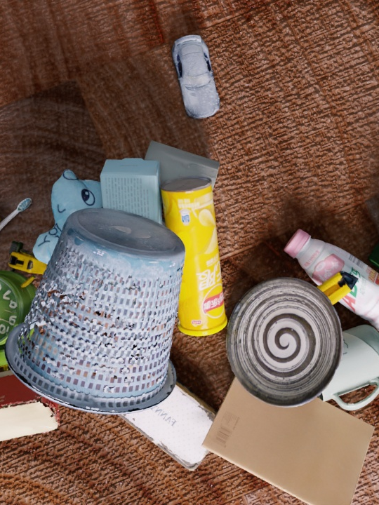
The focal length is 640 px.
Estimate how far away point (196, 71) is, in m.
0.933
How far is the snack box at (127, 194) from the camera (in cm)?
88.8
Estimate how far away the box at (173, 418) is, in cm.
91.8
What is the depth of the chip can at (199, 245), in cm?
88.2
